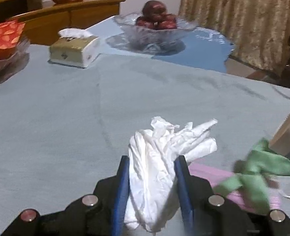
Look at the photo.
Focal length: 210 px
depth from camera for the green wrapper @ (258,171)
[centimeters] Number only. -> 22.7
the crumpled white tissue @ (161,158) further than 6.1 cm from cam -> Yes
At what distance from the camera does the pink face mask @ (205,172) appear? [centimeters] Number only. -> 26.5
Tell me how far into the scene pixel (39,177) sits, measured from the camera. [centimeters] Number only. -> 24.3
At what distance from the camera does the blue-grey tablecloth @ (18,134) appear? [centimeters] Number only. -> 29.9
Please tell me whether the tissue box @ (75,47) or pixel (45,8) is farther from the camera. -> pixel (45,8)
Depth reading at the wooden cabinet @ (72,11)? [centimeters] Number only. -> 108.5
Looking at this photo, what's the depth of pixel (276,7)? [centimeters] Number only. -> 153.1
